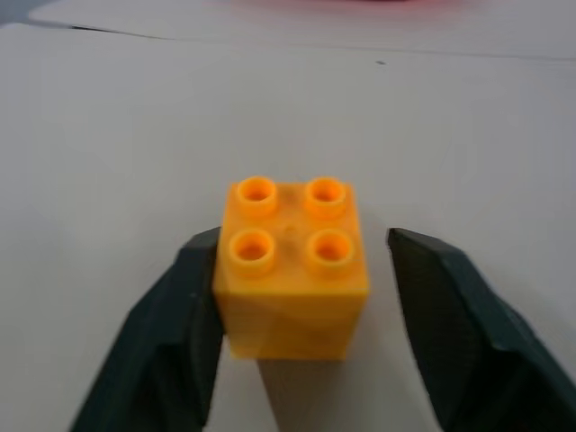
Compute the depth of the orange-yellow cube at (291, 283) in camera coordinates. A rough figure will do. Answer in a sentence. The depth of the orange-yellow cube at (291, 283) is 7 cm.
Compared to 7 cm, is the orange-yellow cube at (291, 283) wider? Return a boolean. false
